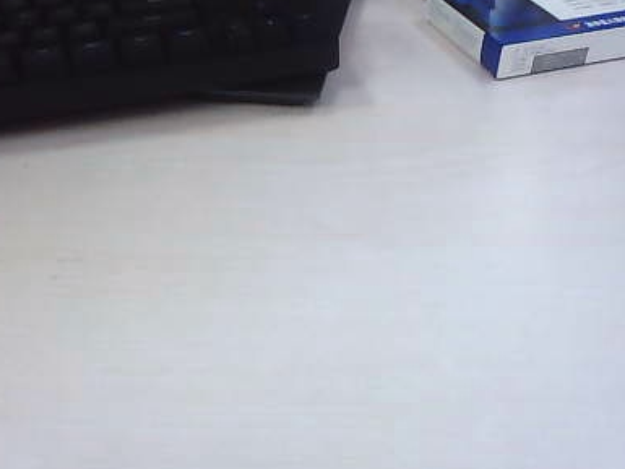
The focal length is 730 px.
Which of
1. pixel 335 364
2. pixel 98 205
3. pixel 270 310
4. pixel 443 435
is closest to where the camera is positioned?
pixel 443 435

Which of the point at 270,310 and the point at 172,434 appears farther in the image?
the point at 270,310

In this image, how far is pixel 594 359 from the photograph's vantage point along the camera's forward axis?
0.274 m

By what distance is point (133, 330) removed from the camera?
11.13 inches

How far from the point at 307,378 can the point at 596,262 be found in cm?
14.0

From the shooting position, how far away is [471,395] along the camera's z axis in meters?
0.261

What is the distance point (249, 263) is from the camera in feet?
1.024

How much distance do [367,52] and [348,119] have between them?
85 millimetres

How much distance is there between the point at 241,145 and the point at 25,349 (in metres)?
0.156

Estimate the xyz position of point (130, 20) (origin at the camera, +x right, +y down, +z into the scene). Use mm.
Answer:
(-98, -115, 396)

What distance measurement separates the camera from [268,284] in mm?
303

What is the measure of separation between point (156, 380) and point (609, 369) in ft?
0.538

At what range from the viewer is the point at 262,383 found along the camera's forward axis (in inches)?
10.36

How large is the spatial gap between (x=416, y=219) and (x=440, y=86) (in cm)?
13.1

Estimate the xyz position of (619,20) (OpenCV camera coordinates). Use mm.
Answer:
(194, -136, 459)

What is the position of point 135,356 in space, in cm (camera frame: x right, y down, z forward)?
(-6.5, 4.4, 27.3)

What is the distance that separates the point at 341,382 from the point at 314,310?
0.037 metres

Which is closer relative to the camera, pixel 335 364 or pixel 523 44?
pixel 335 364

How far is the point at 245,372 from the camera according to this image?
26.7cm

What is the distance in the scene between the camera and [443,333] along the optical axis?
28.2cm

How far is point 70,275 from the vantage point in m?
0.306

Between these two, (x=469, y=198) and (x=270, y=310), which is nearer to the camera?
(x=270, y=310)

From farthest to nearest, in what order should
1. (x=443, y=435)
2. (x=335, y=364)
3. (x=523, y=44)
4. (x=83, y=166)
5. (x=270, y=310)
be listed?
(x=523, y=44)
(x=83, y=166)
(x=270, y=310)
(x=335, y=364)
(x=443, y=435)
